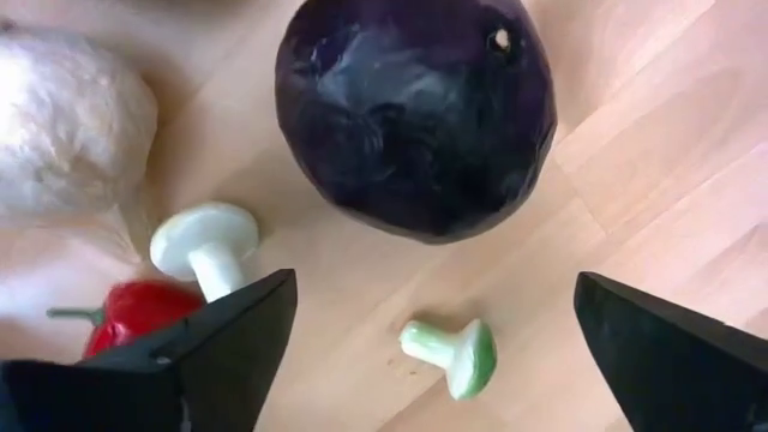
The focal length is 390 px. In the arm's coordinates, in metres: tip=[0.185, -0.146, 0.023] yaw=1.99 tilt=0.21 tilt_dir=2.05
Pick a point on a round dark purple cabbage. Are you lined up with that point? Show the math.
Round dark purple cabbage: pixel (414, 111)
Where the gripper would land: (394, 239)
Offset right in the image ≈ -0.008 m, ignoring height (the point only appears right of the landing spot because of the viewpoint)
Offset up in the image ≈ 0.050 m
Image right, in the arm's axes = (cos(yaw), sin(yaw)) = (cos(1.99), sin(1.99)) = (-0.407, 0.913)
Image up, in the arm's axes = (-sin(yaw), cos(yaw)) = (-0.913, -0.407)
Move = offset right * image right + offset up * image up = -0.008 * (-0.407, 0.913) + 0.050 * (-0.913, -0.407) = (-0.042, -0.028) m
New position = tip + move = (0.185, -0.146) + (-0.042, -0.028) = (0.143, -0.174) m
Length of the move = sqrt((-0.042)^2 + (-0.028)^2) = 0.050 m
Lined up (within 0.02 m)? 0.050 >= 0.02, so no
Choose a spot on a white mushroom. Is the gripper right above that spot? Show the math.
White mushroom: pixel (207, 244)
Where the gripper would land: (394, 239)
Offset right in the image ≈ -0.063 m
Offset up in the image ≈ 0.007 m
Image right, in the arm's axes = (cos(yaw), sin(yaw)) = (cos(1.99), sin(1.99)) = (-0.407, 0.913)
Image up, in the arm's axes = (-sin(yaw), cos(yaw)) = (-0.913, -0.407)
Move = offset right * image right + offset up * image up = -0.063 * (-0.407, 0.913) + 0.007 * (-0.913, -0.407) = (0.019, -0.060) m
New position = tip + move = (0.185, -0.146) + (0.019, -0.060) = (0.204, -0.206) m
Length of the move = sqrt(0.019^2 + (-0.060)^2) = 0.063 m
Lined up (within 0.02 m)? 0.063 >= 0.02, so no
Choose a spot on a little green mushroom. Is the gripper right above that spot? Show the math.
Little green mushroom: pixel (456, 353)
Where the gripper would land: (394, 239)
Offset right in the image ≈ 0.023 m
Offset up in the image ≈ -0.045 m
Image right, in the arm's axes = (cos(yaw), sin(yaw)) = (cos(1.99), sin(1.99)) = (-0.407, 0.913)
Image up, in the arm's axes = (-sin(yaw), cos(yaw)) = (-0.913, -0.407)
Move = offset right * image right + offset up * image up = 0.023 * (-0.407, 0.913) + (-0.045) * (-0.913, -0.407) = (0.032, 0.039) m
New position = tip + move = (0.185, -0.146) + (0.032, 0.039) = (0.217, -0.107) m
Length of the move = sqrt(0.032^2 + 0.039^2) = 0.050 m
Lined up (within 0.02 m)? 0.050 >= 0.02, so no
